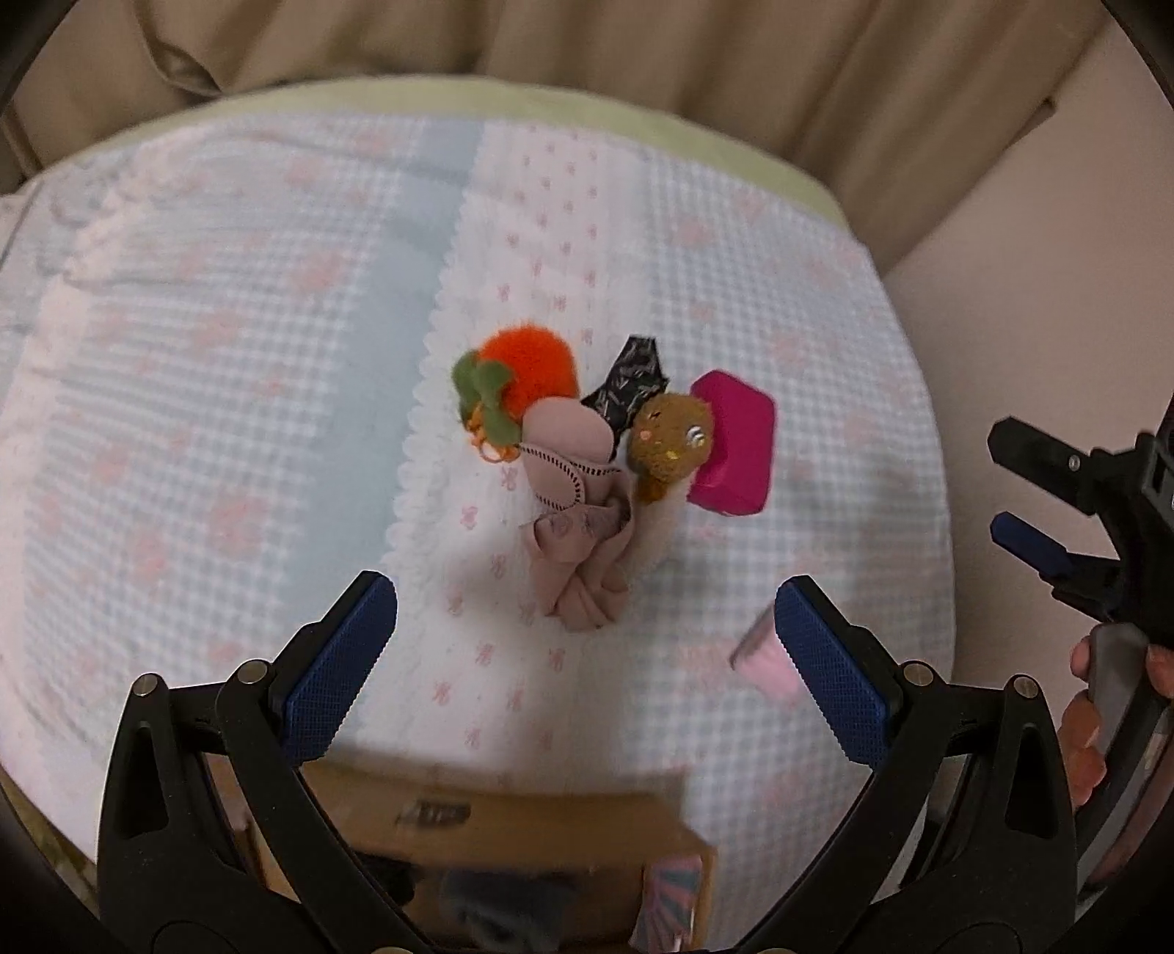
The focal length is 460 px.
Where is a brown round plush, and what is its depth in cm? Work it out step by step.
Position in the image: (671, 433)
Edge pixels: (665, 496), (674, 393)
Span in the image = √((674 − 665)² + (496 − 393)²) = 103 px
Actual span ≈ 6.7 cm
Distance = focal length × actual span ÷ span in the image = 460 × 6.7 ÷ 103 = 29.9 cm
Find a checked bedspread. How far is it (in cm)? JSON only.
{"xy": [220, 367], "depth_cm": 26.7}
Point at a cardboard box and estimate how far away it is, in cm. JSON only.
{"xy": [513, 829], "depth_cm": 17.8}
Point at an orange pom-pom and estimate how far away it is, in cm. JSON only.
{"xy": [528, 370], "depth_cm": 27.0}
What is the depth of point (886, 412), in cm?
39.6
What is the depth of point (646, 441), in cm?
27.3
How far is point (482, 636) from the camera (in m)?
0.263
